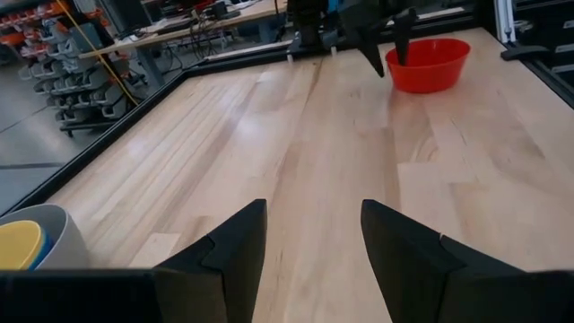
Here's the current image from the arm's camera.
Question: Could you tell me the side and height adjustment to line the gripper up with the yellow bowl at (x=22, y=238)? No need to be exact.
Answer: 29 cm to the left and 12 cm down

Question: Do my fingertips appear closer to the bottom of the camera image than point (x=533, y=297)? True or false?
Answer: False

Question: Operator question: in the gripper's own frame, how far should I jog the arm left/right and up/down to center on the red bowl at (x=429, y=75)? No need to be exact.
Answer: 19 cm to the right and 3 cm up

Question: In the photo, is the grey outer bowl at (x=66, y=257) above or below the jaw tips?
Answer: Below

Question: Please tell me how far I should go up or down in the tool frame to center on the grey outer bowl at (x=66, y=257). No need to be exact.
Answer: 13 cm down

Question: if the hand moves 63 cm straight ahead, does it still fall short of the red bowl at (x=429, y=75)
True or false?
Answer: False

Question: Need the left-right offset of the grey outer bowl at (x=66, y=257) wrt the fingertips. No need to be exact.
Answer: 24 cm to the left

